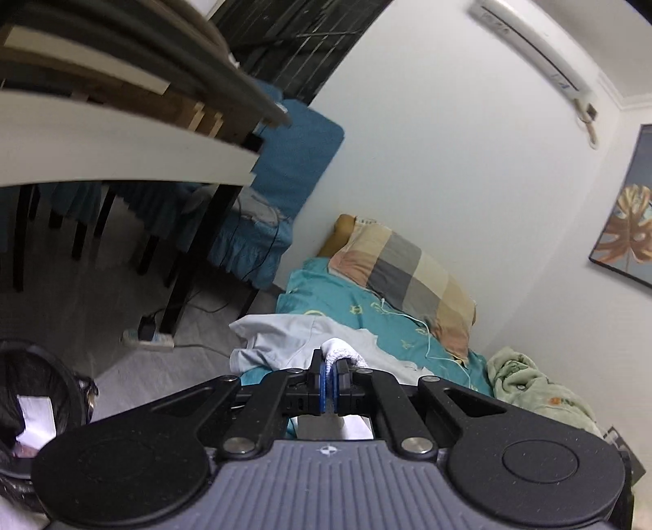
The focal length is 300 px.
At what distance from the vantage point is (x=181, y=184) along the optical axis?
968 mm

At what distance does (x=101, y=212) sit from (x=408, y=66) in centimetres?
163.6

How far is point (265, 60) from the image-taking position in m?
1.366

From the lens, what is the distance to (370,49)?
3.997ft

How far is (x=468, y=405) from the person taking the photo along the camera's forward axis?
81mm

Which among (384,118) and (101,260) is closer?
(101,260)

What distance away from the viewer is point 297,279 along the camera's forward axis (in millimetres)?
952

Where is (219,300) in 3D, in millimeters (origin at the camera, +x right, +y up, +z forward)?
(-478, -69, 1270)

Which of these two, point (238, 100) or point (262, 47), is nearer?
point (238, 100)

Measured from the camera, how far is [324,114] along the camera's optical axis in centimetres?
135.3

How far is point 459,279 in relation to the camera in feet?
4.967

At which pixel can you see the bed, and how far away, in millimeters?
(351, 302), 946 millimeters

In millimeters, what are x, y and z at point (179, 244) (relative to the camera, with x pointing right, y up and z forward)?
(-559, 150, 1043)

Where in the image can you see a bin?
(41,391)

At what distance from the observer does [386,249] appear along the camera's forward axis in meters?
1.276

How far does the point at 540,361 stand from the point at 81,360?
71.55 inches

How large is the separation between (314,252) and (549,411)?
1256 millimetres

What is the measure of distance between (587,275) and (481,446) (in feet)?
5.402

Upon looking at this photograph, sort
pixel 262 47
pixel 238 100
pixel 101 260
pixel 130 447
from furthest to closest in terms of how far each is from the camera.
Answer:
pixel 262 47 > pixel 101 260 > pixel 238 100 > pixel 130 447
